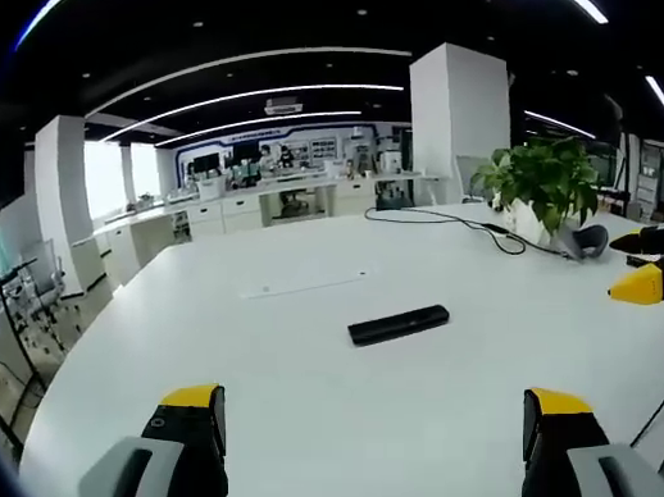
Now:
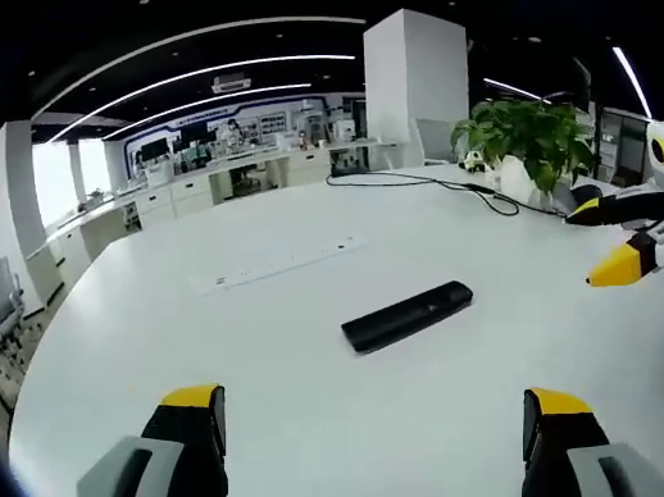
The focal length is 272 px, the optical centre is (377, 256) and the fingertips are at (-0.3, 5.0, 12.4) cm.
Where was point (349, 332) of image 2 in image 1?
[353, 331]
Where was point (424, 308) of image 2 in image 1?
[408, 322]
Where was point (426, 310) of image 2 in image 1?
[409, 323]
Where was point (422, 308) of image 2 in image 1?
[407, 321]
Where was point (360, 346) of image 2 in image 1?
[359, 341]
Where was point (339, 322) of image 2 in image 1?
[347, 326]
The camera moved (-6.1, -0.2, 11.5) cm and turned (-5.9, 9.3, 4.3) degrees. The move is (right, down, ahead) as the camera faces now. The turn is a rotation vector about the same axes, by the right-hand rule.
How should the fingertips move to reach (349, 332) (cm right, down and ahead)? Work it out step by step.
Match in image 1: (353, 331)
Lens distortion: small
Without the rotation = (353, 331) rotated by (5.9, -9.3, -4.3) degrees = (313, 306)
Disparity in x = 313 - 349 = -36 px
Pixels from centre = 313 - 377 = -64 px
Depth = (focal length * move right - pixels from centre * move ahead) / disparity = (272 * (-6.1) - (-64) * 11.5) / (-36) = (-1659.2 - (-736)) / (-36) = -923.2 / (-36) = 25.6 cm
Right of the camera ~ -2.8 cm
Down from the camera ~ 7.5 cm
Offset = (right, down, depth) - fingertips = (-2.8, 7.5, 25.6) - (-0.3, 5.0, 12.4) = (-2.5, 2.5, 13.2) cm
Between the fingers? no
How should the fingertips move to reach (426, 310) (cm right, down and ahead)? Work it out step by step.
Match in image 1: (409, 323)
Lens distortion: small
Without the rotation = (409, 323) rotated by (5.9, -9.3, -4.3) degrees = (368, 293)
Disparity in x = 368 - 426 = -58 px
Pixels from centre = 368 - 377 = -9 px
Depth = (focal length * move right - pixels from centre * move ahead) / disparity = (272 * (-6.1) - (-9) * 11.5) / (-58) = (-1659.2 - (-103.5)) / (-58) = -1555.7 / (-58) = 26.8 cm
Right of the camera ~ 4.9 cm
Down from the camera ~ 5.5 cm
Offset = (right, down, depth) - fingertips = (4.9, 5.5, 26.8) - (-0.3, 5.0, 12.4) = (5.2, 0.5, 14.4) cm
Between the fingers? no
